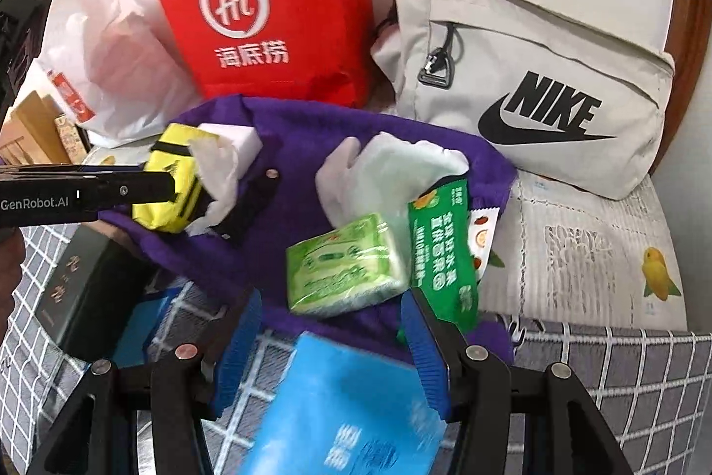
**Question:** Relative to the white plastic bag located at column 118, row 68, is the camera's pointing error a rightward one?
**Answer:** Yes

**Question:** Does moving the dark box located at column 84, row 285 to the image centre require decreasing its x-coordinate?
**Answer:** No

**Question:** After a 180-degree roll of the camera about its lens axis, is the blue pack located at column 345, row 432 pictured to the left or right of the yellow pouch?
**Answer:** Left

**Question:** If the picture were mirrored top-to-bottom, would the light green tissue pack located at column 350, row 270 then sit nearer the top edge than the yellow pouch?
**Answer:** Yes

**Question:** If y increases upward from the bottom of the image, is the y of the yellow pouch minus the y of the blue pack located at column 345, row 432 negative or positive?
**Answer:** Positive

**Question:** If the blue pack located at column 345, row 432 stays put and the yellow pouch is nudged so they separate, which way is the yellow pouch nudged, right or left, as the camera sees it?
**Answer:** Left

